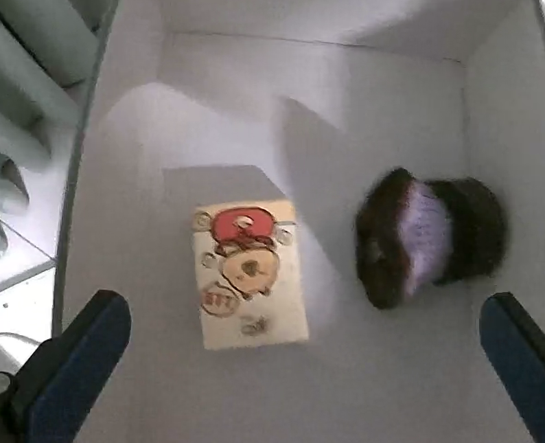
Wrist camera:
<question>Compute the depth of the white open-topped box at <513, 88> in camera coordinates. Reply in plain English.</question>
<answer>From the lens, the white open-topped box at <513, 88> is about 18.7 cm away.</answer>
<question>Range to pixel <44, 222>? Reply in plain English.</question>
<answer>The camera sees pixel <44, 222> at a depth of 77.4 cm.</answer>
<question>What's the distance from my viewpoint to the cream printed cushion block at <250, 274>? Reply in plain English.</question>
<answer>The cream printed cushion block at <250, 274> has a depth from the camera of 20.7 cm.</answer>
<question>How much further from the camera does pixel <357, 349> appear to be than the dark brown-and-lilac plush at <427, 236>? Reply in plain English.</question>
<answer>How much farther pixel <357, 349> is than the dark brown-and-lilac plush at <427, 236> from the camera: 3.9 cm.</answer>
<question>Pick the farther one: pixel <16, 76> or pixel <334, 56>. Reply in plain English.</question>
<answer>Of pixel <16, 76> and pixel <334, 56>, the camera is farther from pixel <16, 76>.</answer>
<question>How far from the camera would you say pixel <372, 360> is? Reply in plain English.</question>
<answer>The distance between the lens and pixel <372, 360> is 22.3 cm.</answer>
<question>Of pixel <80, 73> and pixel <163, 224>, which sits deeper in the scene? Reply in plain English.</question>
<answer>For pixel <80, 73> versus pixel <163, 224>, the deeper object is pixel <80, 73>.</answer>
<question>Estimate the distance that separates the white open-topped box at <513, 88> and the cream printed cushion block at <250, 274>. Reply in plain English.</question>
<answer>The white open-topped box at <513, 88> and the cream printed cushion block at <250, 274> are 16.6 cm apart.</answer>
